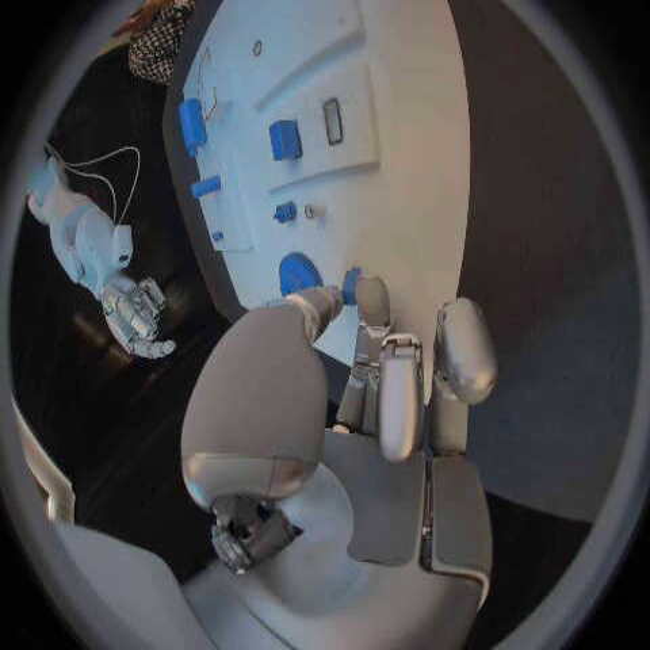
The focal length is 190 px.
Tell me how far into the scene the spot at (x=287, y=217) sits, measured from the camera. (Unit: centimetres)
The spot at (x=287, y=217) appears at a camera distance of 15.2 cm.
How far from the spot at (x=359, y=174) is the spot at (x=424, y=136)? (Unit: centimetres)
Going straight from the spot at (x=424, y=136) to the spot at (x=359, y=174) covers 4.6 cm.
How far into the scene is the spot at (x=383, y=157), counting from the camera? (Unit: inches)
From the lens, the spot at (x=383, y=157) is about 3.4 in away.
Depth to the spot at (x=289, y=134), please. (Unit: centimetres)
The camera sees the spot at (x=289, y=134) at a depth of 9.9 cm.
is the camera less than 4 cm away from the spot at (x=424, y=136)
No.
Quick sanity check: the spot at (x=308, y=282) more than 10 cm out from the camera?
Yes.
